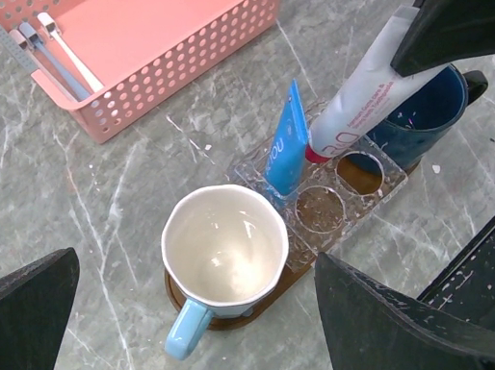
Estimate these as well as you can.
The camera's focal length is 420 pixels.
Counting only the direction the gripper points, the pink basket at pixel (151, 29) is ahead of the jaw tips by 42.1 centimetres.
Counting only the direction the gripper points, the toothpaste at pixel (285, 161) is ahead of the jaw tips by 13.1 centimetres.
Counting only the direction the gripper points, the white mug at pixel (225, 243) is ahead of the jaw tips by 11.3 centimetres.
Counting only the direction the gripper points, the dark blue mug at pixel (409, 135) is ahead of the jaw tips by 17.9 centimetres.
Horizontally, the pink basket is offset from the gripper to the left.
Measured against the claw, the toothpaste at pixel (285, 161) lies right.
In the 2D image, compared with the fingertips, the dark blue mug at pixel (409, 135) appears higher.
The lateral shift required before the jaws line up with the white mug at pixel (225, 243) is 1.6 centimetres right.
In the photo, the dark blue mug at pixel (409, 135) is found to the right of the gripper.
